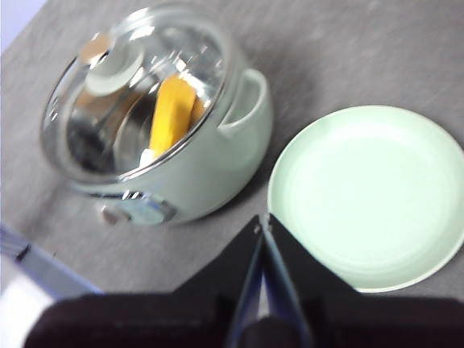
Query: How far forward until the jaws are level with the lid at (140, 86)?
Result: About 378 millimetres.
Query: How far do I need to slide sideways to line up with the plate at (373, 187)?
Result: 117 millimetres right.
Query: is the lid at (140, 86) more right than the gripper fingers
Return a boolean.
Result: False
